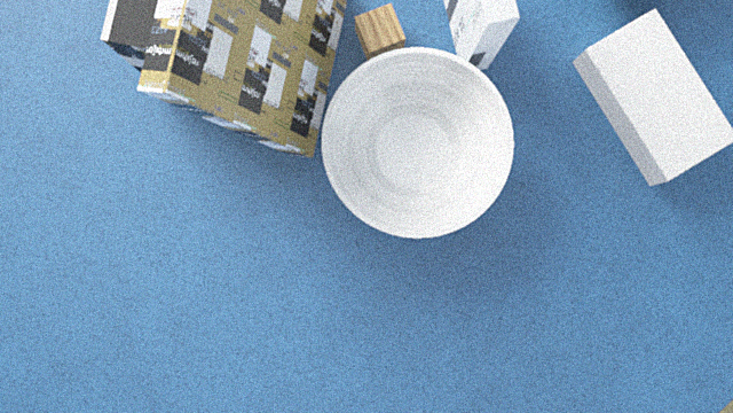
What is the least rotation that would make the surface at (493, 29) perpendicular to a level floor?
0°
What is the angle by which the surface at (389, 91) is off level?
49°
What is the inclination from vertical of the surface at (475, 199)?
32°
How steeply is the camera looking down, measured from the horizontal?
86°
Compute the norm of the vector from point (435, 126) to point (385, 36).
87 mm
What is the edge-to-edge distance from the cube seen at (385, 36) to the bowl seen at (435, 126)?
21 mm
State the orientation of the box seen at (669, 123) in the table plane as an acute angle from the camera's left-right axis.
59°
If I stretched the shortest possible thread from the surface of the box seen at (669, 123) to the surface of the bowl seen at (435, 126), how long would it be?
87 mm
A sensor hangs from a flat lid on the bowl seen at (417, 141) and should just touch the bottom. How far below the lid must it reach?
50 mm
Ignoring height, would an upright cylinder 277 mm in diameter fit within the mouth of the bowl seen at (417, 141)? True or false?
False
